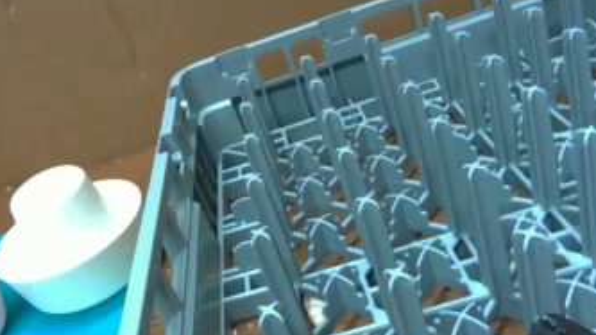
Point (557, 251): less than 9 in from camera? True or false?
Answer:
False
How far does point (219, 283) lie from the point of view of this shot? Report lengths in inches.
Answer:
Approximately 15 in
which is nearer, point (145, 226) or point (237, 76)
Answer:
Point (145, 226)
